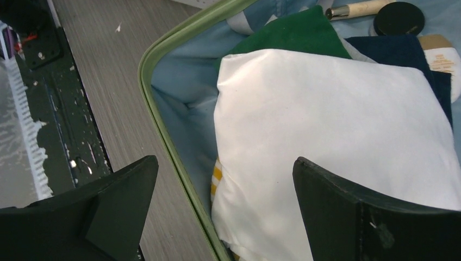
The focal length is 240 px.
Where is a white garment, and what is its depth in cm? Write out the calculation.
Pixel: (344, 112)
Endpoints: (218, 155), (455, 155)
Size in the image = 455 − 218 = 237 px
Actual size ≈ 22.4 cm
Depth = focal length × actual size / size in the image = 240 × 22.4 / 237 = 22.7 cm
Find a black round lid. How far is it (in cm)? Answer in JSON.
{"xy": [399, 19], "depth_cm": 32.7}
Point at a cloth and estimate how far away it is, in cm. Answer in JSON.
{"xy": [397, 51], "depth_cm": 28.7}
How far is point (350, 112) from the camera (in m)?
0.219
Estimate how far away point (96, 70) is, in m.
0.421
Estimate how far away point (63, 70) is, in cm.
42.9
